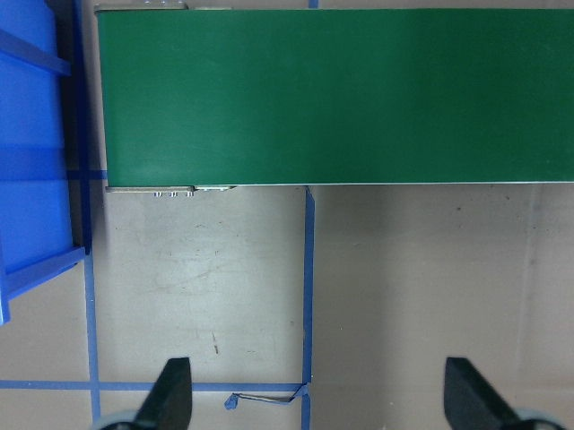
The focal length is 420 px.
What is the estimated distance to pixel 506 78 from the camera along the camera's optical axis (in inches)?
14.45

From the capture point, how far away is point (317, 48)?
36.2 cm

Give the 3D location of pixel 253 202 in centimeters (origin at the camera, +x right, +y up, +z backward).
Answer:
(-3.9, 1.5, -44.7)

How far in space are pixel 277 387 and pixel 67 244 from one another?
0.278 meters

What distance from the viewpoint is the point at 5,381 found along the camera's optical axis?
472 mm

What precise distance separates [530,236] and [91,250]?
0.479 metres

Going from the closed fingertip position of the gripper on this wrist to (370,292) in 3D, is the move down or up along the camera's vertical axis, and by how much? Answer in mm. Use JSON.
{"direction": "down", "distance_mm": 27}

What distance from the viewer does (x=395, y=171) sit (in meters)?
0.374

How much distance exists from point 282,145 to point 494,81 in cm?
19.6

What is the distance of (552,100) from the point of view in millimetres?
369

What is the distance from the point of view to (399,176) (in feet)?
1.228

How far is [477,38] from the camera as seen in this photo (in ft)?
1.188

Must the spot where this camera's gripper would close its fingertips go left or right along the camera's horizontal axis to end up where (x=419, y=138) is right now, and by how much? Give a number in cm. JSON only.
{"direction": "right", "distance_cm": 10.4}

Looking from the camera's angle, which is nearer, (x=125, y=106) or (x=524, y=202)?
(x=125, y=106)

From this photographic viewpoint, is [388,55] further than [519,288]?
No

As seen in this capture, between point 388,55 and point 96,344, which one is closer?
point 388,55

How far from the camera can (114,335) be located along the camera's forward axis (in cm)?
46.6

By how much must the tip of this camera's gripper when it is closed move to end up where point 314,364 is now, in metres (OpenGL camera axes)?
(0.016, -0.110, -0.311)

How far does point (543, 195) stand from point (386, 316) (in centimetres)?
21.4

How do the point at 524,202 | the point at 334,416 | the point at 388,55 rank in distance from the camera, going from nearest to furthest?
the point at 388,55
the point at 524,202
the point at 334,416

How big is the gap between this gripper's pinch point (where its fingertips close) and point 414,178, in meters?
0.254

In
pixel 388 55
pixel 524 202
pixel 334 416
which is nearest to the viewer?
pixel 388 55

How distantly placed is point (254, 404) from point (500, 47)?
44.2cm

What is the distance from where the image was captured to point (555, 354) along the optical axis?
471 mm

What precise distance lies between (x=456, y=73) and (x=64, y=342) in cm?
49.3

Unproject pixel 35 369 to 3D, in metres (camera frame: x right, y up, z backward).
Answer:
(-0.289, -0.174, -0.471)

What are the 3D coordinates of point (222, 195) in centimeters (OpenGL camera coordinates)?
(-7.1, 2.3, -44.6)
